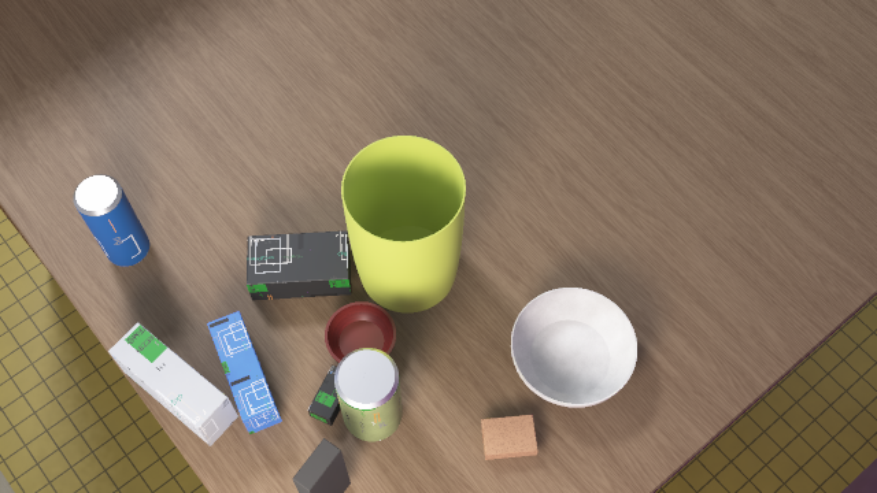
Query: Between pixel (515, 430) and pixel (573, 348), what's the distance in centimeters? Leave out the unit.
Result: 12.6
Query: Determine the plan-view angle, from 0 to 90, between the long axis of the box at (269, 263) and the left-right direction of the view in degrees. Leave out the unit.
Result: 4
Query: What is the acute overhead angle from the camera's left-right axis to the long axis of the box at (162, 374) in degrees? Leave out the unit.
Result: 39
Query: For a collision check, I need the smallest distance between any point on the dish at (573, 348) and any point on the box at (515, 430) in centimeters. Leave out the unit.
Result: 2.1
